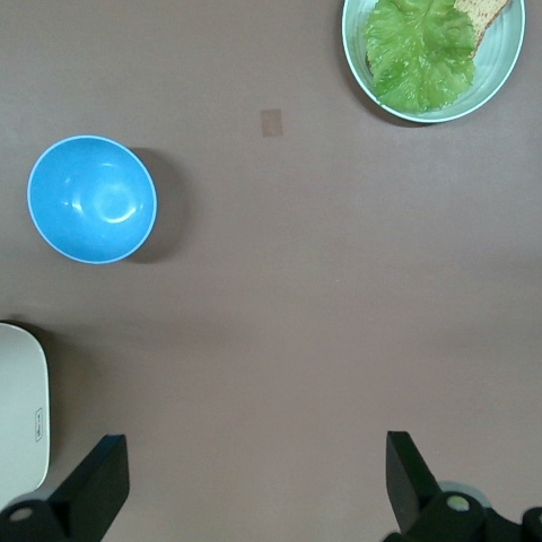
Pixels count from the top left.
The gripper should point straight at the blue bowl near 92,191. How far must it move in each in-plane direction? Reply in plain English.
The planar move that aligns the end effector with the blue bowl near 92,191 is 214 mm left and 129 mm up.
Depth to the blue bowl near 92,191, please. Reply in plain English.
The photo places the blue bowl near 92,191 at a depth of 499 mm.
